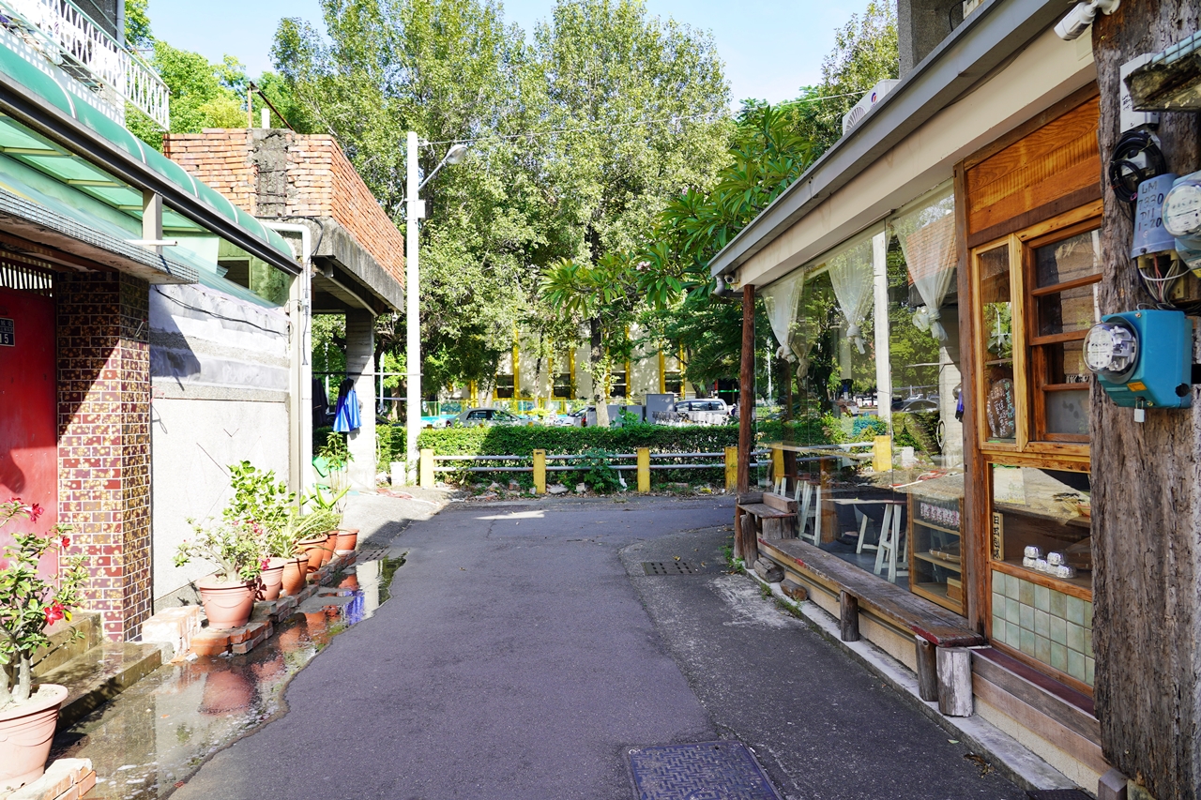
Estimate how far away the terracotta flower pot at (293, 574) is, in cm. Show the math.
Opposite edges: (299, 554), (293, 594)
True size ~ 38.6 cm
Size in pixels = sqrt((299 - 293)**2 + (594 - 554)**2) = 40 px
Focal length ~ 750 px
Depth = focal length * true size / size in pixels = 750 * 38.6 / 40 = 723.8 cm
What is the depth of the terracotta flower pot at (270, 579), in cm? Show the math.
Opposite edges: (276, 557), (266, 600)
True size ~ 39.8 cm
Size in pixels = sqrt((276 - 266)**2 + (600 - 557)**2) = 44 px
Depth = focal length * true size / size in pixels = 750 * 39.8 / 44 = 678.4 cm
